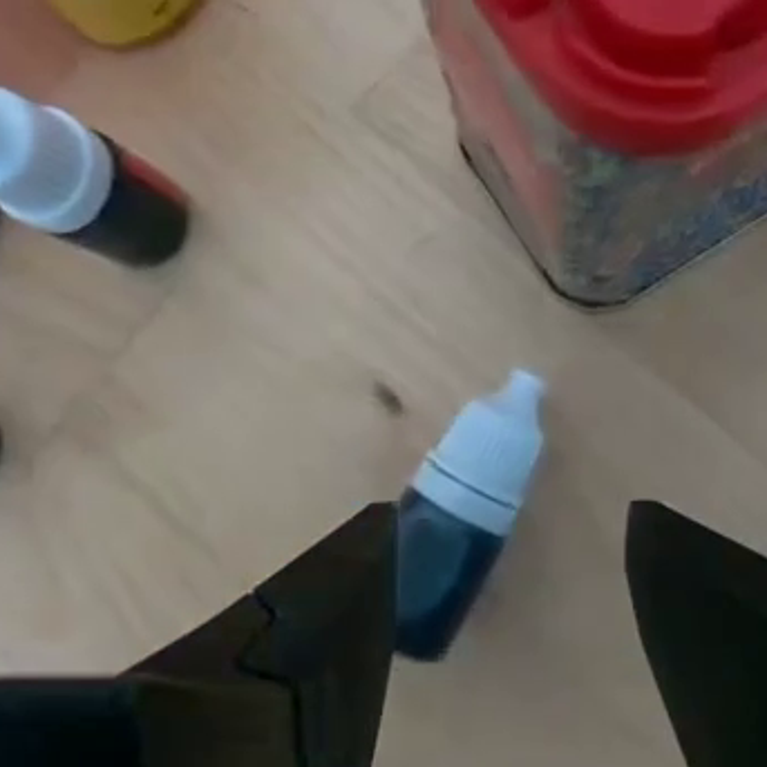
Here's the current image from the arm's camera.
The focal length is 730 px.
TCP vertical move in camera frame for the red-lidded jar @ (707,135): up
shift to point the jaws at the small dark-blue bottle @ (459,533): 8 mm left; 4 mm down
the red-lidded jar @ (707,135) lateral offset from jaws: 10 mm right
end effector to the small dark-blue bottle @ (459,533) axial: 5 mm
